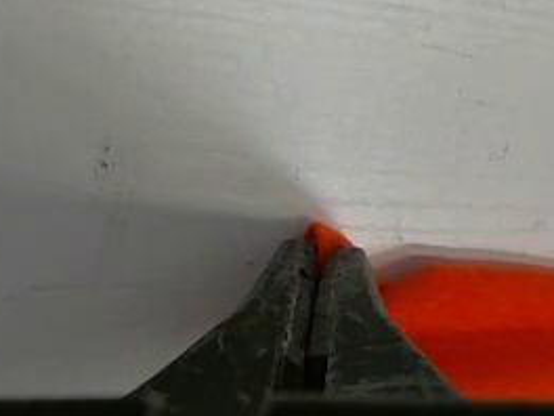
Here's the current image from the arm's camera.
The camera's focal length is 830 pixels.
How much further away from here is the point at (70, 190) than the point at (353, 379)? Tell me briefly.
It's 5.0 cm deeper.
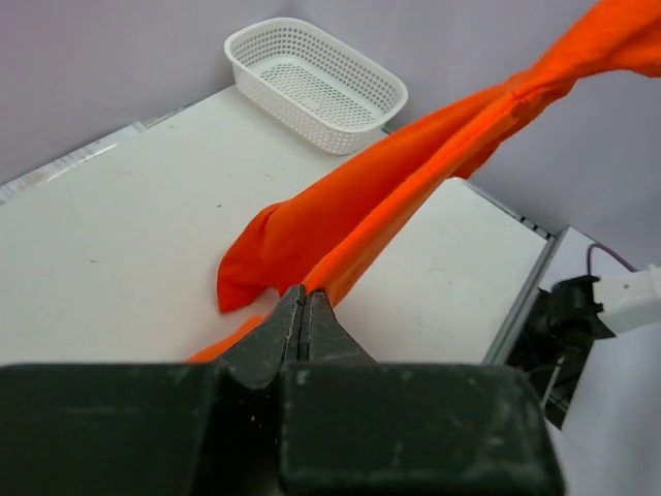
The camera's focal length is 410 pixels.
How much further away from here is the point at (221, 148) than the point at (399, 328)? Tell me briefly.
It's 12.7 cm deeper.
